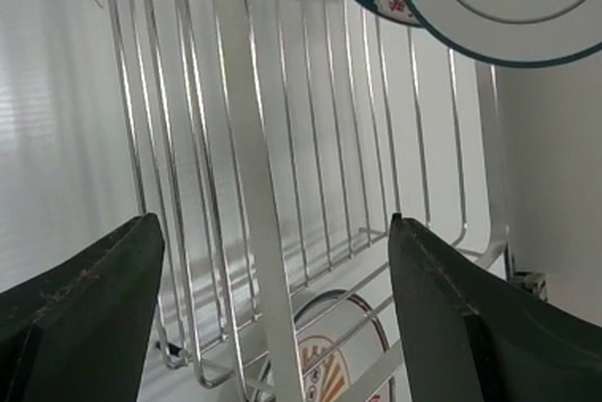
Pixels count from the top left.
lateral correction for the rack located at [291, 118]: 0.1 inches to the right
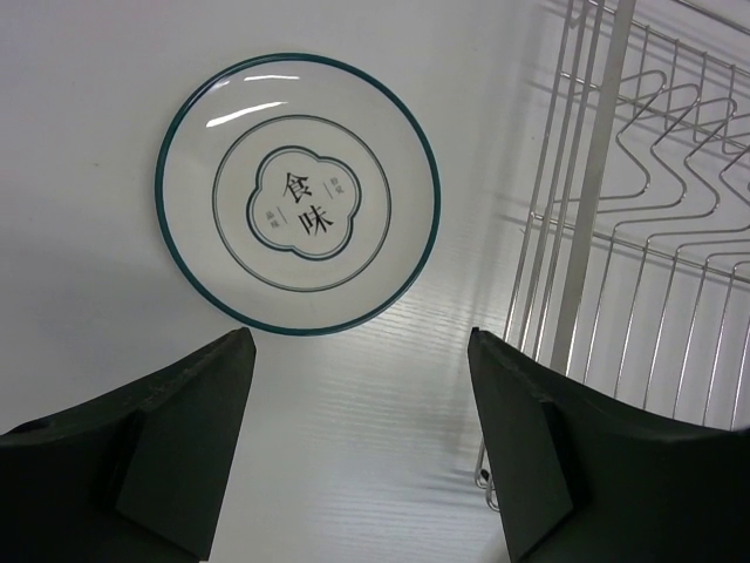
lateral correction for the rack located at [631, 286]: 8.5 inches to the right
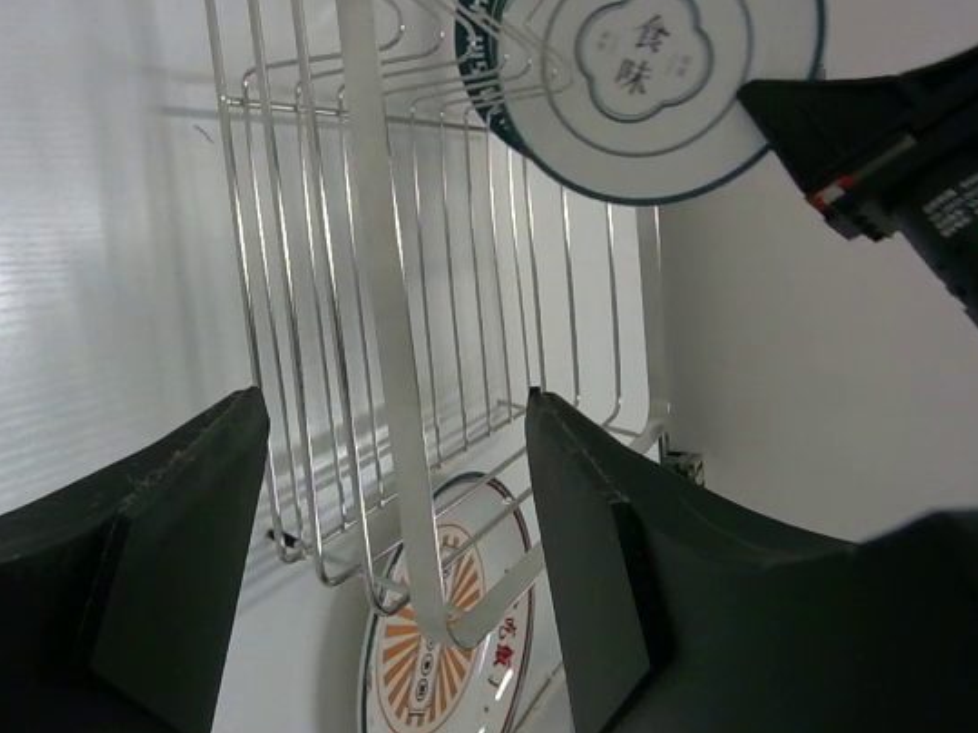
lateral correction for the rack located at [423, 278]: 0.3 inches to the right
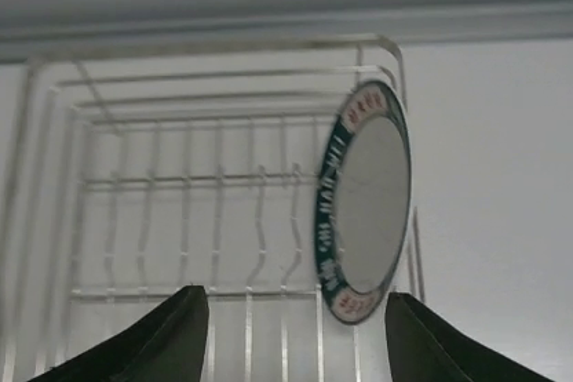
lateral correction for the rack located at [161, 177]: 5.1 inches to the left
